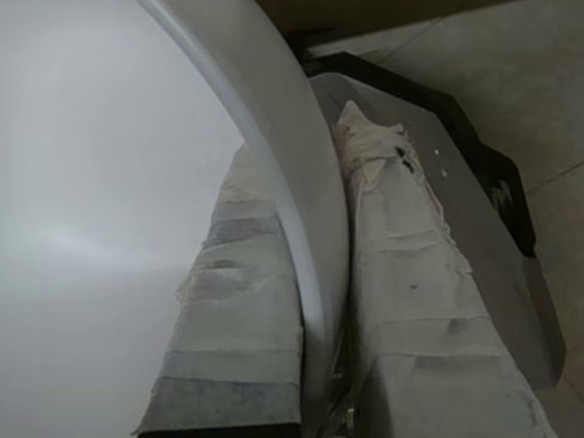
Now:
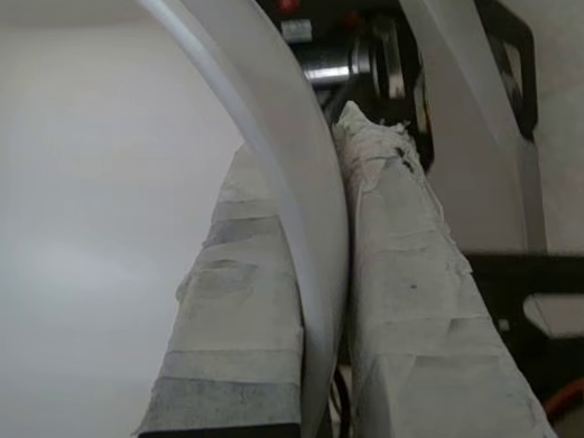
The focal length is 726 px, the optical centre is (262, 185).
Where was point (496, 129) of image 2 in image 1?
[497, 253]
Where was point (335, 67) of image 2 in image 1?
hidden
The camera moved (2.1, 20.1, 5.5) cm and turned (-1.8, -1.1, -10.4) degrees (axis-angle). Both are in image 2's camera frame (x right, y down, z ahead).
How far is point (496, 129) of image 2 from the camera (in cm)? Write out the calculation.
Same point in image 1: (497, 253)
Lens distortion: small
With the camera's turn undone = (497, 253) rotated by (1.8, 1.1, 10.4) degrees = (497, 273)
Parallax in y = 273 − 129 = 144 px
Pixels from centre = 273 − 185 = 88 px
Depth = (focal length × move down − pixels from centre × move ahead) / parallax = (726 × 20.1 − 88 × 5.5) / 144 = (14592.6 − 484) / 144 = 14108.6 / 144 = 98.0 cm
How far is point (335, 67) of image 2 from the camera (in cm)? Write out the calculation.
Same point in image 1: hidden, so can't triangulate
Depth by eye ≈ 108.7 cm
